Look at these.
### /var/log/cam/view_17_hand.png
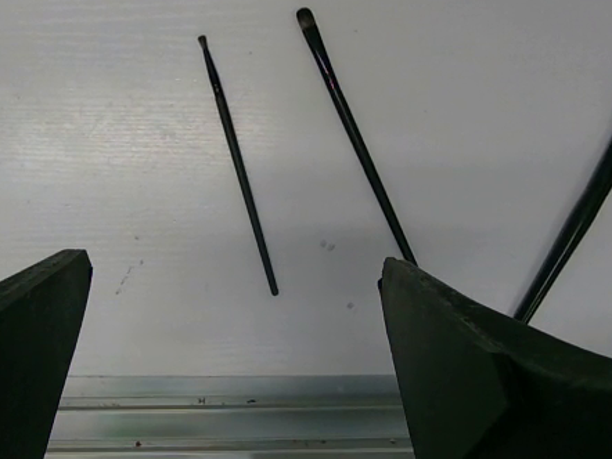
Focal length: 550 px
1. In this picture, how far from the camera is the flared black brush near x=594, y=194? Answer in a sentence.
Along the camera's viewing axis, the flared black brush near x=594, y=194 is 346 mm out.
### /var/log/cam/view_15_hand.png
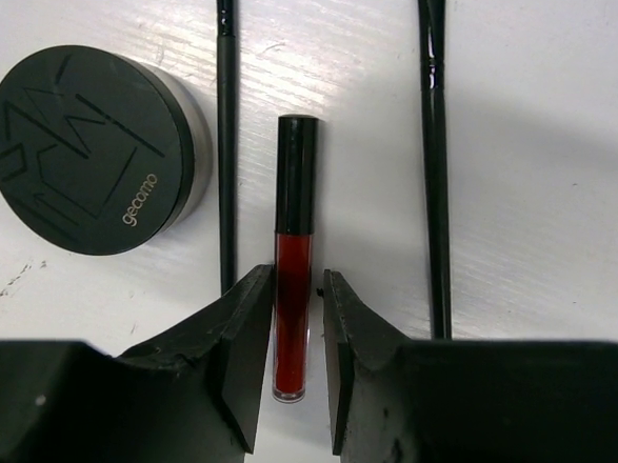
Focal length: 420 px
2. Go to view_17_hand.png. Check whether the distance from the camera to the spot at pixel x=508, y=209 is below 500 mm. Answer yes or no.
Yes.
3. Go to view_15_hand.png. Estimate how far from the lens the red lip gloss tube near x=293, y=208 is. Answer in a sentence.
Along the camera's viewing axis, the red lip gloss tube near x=293, y=208 is 139 mm out.
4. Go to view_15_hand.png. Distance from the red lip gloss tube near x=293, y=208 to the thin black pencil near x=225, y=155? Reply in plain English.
Straight-line distance, the thin black pencil near x=225, y=155 to the red lip gloss tube near x=293, y=208: 30 mm.
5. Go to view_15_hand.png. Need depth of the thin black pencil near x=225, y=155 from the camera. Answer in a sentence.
The distance from the camera to the thin black pencil near x=225, y=155 comes out to 142 mm.
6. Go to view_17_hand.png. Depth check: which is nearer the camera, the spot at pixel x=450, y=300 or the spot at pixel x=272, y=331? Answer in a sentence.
Of the spot at pixel x=450, y=300 and the spot at pixel x=272, y=331, nearest the camera position is the spot at pixel x=450, y=300.
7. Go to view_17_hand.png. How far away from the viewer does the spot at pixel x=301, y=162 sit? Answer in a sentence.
The distance between the lens and the spot at pixel x=301, y=162 is 332 mm.
